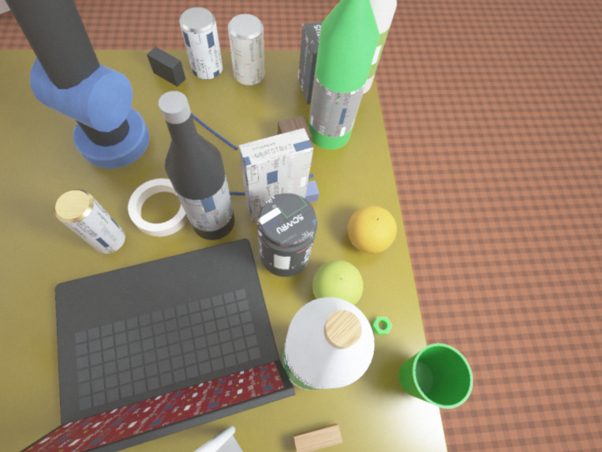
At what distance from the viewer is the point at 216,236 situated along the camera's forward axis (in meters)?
0.652

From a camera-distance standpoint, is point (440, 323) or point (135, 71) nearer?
point (135, 71)

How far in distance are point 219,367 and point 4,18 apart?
1.990 metres

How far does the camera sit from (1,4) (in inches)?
64.70

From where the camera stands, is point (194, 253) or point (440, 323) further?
point (440, 323)

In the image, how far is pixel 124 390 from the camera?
54.6cm

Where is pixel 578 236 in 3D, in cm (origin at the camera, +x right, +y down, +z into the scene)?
(104.2, 4.1, 143.1)

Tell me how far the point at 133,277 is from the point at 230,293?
0.526 ft

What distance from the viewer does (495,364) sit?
1.220 metres

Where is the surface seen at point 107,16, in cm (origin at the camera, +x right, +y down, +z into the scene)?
(-88.3, -95.5, 173.0)

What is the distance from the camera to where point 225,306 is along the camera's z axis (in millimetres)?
606

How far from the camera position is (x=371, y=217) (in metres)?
0.618

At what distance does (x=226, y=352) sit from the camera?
1.891ft

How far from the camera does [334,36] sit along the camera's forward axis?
0.540 m

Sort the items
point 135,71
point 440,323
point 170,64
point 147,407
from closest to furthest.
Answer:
point 147,407 → point 170,64 → point 135,71 → point 440,323

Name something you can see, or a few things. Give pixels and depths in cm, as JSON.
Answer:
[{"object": "cup", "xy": [437, 376], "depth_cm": 57.9}, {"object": "nut", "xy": [385, 322], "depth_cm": 61.7}, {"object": "bottle", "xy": [327, 344], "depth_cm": 32.3}]

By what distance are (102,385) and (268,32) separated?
5.430 ft

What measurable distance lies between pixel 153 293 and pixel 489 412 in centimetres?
108.8
